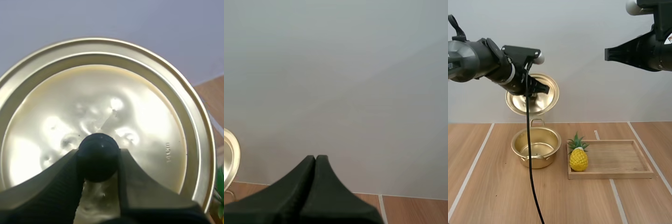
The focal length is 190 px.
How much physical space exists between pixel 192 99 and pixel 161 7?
139 millimetres

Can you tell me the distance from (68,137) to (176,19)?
0.693ft

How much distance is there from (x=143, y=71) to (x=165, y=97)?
0.028 meters

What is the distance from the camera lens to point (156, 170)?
5.45 inches

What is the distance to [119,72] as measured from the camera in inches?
6.09

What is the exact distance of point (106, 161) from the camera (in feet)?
0.378

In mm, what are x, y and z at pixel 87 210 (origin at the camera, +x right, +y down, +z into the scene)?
(-17, 67, 129)

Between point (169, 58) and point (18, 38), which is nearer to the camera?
point (18, 38)

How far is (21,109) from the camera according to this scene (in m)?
0.150

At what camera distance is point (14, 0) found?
0.525 feet

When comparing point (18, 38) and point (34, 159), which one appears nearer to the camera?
point (34, 159)

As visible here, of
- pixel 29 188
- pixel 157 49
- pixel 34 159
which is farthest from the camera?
pixel 157 49

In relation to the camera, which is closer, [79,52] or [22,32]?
[79,52]

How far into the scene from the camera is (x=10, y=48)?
0.632ft

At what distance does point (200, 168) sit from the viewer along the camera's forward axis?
0.136 metres

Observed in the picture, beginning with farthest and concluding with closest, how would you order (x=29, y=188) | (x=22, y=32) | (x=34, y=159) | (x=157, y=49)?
(x=157, y=49) → (x=22, y=32) → (x=34, y=159) → (x=29, y=188)

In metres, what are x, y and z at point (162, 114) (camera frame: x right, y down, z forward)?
(0.040, 0.002, 0.149)

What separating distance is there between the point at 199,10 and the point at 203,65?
0.480 feet

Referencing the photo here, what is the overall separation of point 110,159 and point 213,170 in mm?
79

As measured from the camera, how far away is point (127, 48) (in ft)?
0.494

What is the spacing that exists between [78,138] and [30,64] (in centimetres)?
6.9

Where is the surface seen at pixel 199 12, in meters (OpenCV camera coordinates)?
(0.120, -0.137, 0.249)

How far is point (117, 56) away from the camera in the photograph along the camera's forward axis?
150 mm
